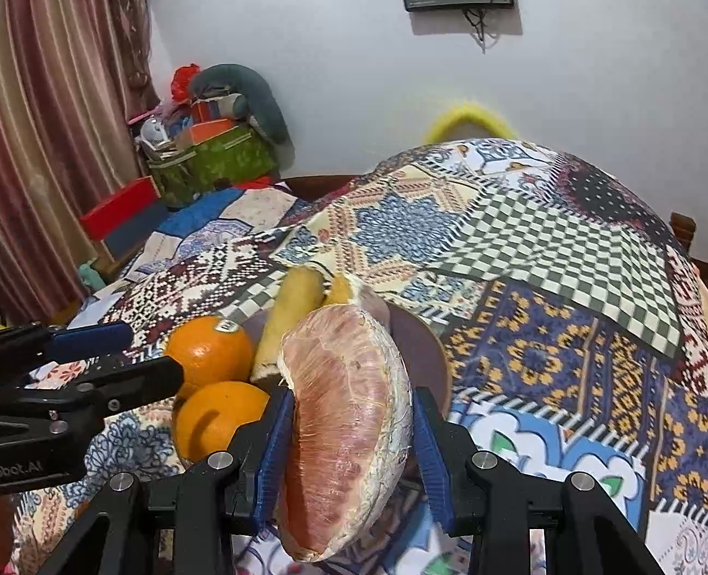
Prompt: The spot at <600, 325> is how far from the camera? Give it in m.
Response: 0.219

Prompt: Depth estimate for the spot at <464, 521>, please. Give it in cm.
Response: 5.9

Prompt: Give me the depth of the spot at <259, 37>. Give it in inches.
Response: 48.7

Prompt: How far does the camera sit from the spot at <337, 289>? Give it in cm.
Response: 23.1

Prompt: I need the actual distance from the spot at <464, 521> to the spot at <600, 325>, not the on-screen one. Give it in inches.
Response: 9.3

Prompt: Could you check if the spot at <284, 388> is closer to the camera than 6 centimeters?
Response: no

